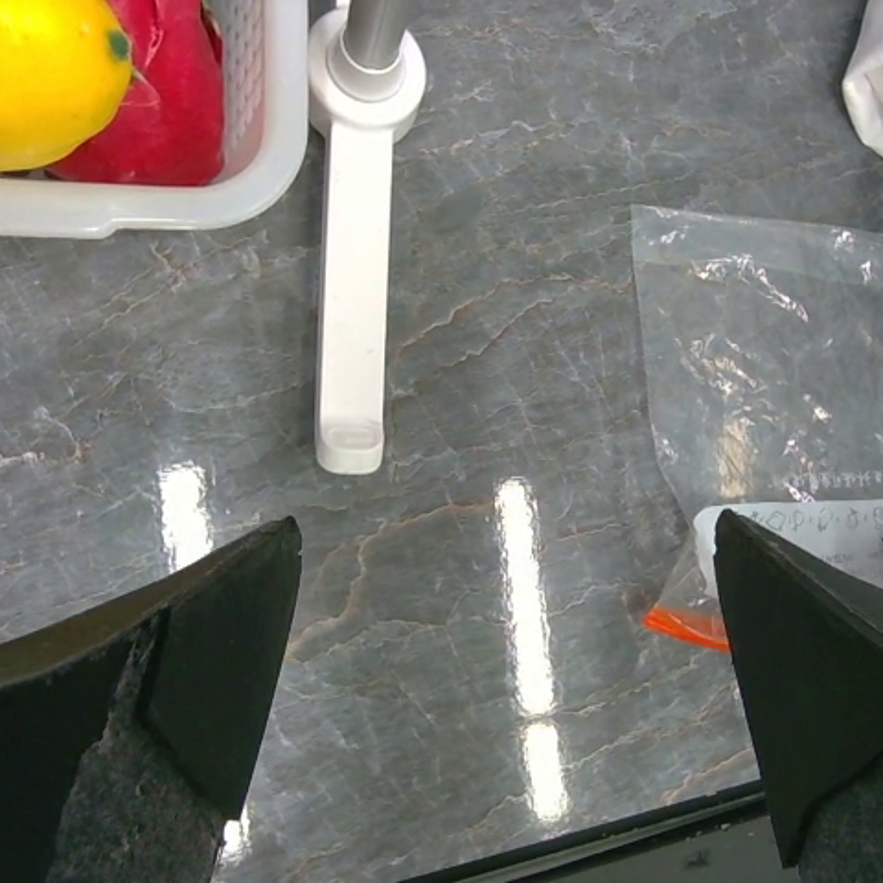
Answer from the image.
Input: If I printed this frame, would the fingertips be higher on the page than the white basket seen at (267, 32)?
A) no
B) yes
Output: A
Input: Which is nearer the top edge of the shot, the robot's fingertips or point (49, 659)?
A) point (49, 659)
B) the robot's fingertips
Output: B
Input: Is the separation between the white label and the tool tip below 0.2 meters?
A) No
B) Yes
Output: A
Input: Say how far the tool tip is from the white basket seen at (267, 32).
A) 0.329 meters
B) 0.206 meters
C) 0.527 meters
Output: B
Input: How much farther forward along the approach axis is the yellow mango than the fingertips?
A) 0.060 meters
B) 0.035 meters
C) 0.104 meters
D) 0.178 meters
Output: C
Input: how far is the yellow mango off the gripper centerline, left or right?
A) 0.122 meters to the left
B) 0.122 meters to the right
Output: A
